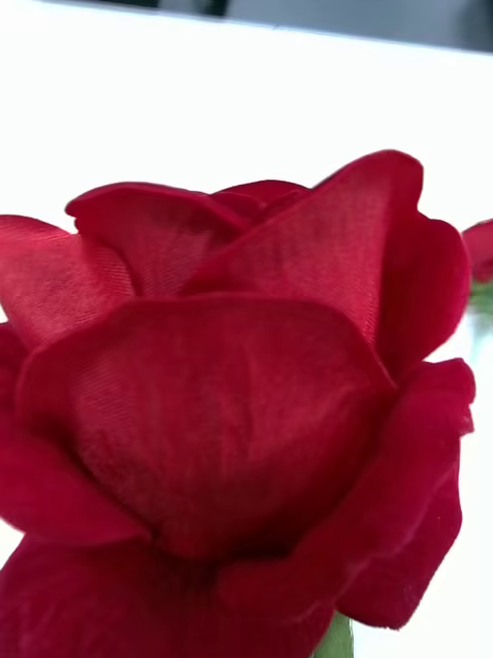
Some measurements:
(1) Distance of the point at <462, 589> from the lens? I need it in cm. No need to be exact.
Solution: 32 cm
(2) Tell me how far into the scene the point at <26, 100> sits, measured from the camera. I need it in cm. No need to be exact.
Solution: 29 cm
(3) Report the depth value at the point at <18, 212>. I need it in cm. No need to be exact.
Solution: 27 cm
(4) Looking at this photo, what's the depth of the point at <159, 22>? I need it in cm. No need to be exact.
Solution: 34 cm
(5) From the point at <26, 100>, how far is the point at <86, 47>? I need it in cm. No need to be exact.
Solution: 7 cm
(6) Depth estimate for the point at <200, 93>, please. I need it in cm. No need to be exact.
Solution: 34 cm
